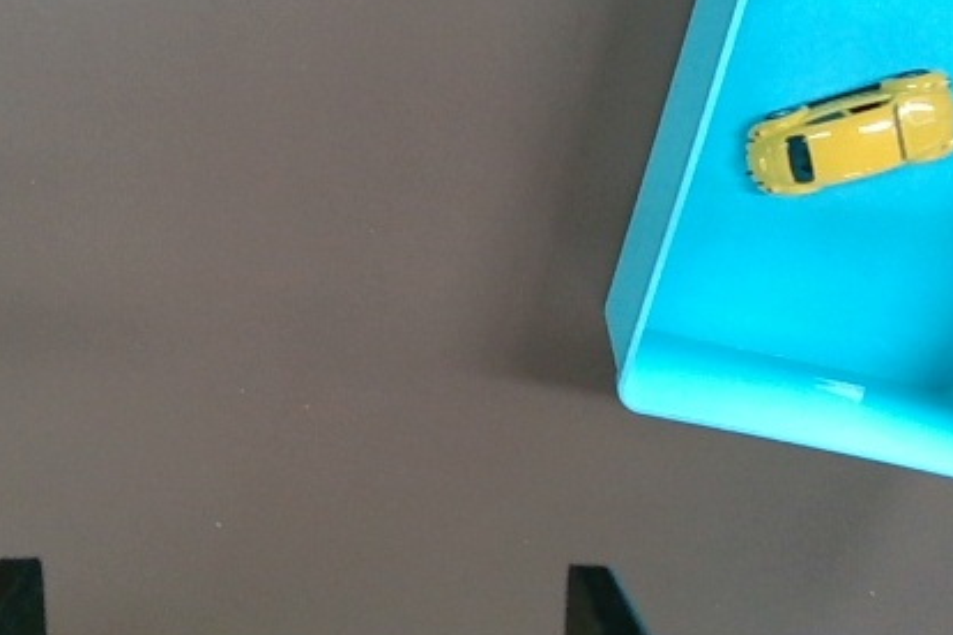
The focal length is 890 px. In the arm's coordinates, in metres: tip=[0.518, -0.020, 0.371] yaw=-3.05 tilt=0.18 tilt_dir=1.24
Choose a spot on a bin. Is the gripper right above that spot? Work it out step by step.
Bin: pixel (671, 224)
Going straight down, the gripper lands at: (394, 186)
Error right in the picture: about 0.136 m
Error up in the picture: about 0.002 m
Picture right, in the arm's axes = (cos(yaw), sin(yaw)) = (cos(-3.05), sin(-3.05)) = (-0.996, -0.091)
Picture up, in the arm's axes = (-sin(yaw), cos(yaw)) = (0.091, -0.996)
Move = error right * picture right + error up * picture up = 0.136 * (-0.996, -0.091) + 0.002 * (0.091, -0.996) = (-0.135, -0.014) m
Target = tip + move = (0.518, -0.020) + (-0.135, -0.014) = (0.383, -0.034) m
Length of the move = sqrt((-0.135)^2 + (-0.014)^2) = 0.136 m
Lined up (within 0.02 m)? 0.136 >= 0.02, so no
